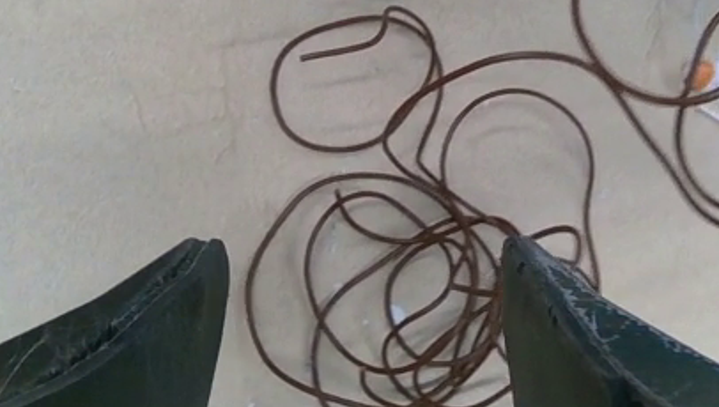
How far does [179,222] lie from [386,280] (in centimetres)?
6.8

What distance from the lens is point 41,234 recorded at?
224 mm

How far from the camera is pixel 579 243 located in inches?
10.74

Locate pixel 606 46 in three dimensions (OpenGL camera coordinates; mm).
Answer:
(97, 61, -289)

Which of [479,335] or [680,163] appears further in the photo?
[680,163]

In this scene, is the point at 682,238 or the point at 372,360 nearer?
the point at 372,360

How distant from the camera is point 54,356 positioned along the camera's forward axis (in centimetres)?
9.0

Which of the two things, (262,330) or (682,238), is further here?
(682,238)

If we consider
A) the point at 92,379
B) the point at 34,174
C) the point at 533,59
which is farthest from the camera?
the point at 533,59

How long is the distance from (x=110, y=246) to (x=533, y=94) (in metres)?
0.15

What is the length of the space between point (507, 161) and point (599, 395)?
195 mm

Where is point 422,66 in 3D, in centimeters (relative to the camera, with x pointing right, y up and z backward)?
(2.2, 4.9, -26.5)

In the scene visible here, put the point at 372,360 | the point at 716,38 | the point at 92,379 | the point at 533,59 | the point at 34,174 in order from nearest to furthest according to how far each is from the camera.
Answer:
the point at 92,379 < the point at 34,174 < the point at 372,360 < the point at 533,59 < the point at 716,38

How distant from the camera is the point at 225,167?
242 mm

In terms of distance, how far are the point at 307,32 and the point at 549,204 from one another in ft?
0.34

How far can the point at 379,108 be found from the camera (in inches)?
10.19

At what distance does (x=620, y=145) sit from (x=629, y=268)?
4.6 cm

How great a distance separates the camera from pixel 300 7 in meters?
0.26

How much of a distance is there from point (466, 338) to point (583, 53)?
0.12 m

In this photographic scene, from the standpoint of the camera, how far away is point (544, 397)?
0.11 metres

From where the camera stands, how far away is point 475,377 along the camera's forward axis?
0.834 ft

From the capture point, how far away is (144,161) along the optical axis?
235mm

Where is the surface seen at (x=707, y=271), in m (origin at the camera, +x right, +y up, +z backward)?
(0.133, -0.026, -0.286)
